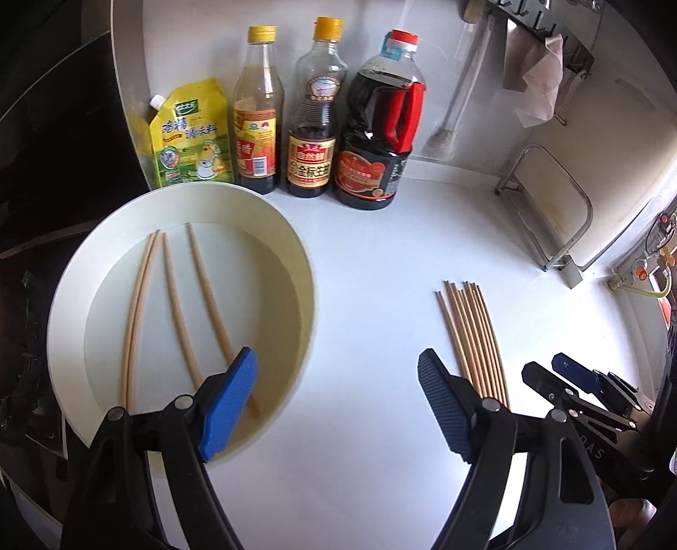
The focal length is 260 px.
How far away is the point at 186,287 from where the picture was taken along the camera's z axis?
0.240 m

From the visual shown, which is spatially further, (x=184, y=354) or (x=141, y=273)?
(x=141, y=273)

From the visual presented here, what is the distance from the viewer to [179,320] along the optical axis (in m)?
0.219

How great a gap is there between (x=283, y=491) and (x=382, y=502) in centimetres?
9.4

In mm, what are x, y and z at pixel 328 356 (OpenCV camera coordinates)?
(-9, 72, 253)

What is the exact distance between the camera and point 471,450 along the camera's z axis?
0.058 metres

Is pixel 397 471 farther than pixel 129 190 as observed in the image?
No

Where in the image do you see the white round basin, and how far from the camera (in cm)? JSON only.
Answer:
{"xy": [295, 253], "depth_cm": 23.5}

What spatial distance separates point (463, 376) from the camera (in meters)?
0.259

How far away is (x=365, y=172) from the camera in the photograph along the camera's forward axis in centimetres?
31.5

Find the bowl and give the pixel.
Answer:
(71, 270)

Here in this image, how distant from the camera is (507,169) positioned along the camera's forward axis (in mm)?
437

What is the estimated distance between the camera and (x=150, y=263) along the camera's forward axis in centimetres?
24.3

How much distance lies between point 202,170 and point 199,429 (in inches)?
14.65

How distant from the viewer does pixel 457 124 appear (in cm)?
34.3

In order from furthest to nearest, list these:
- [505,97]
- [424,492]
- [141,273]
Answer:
[505,97]
[141,273]
[424,492]

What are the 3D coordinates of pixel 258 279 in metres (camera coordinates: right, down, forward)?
(-0.082, -0.004, 0.258)

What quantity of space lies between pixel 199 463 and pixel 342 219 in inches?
13.40

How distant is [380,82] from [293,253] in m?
0.213
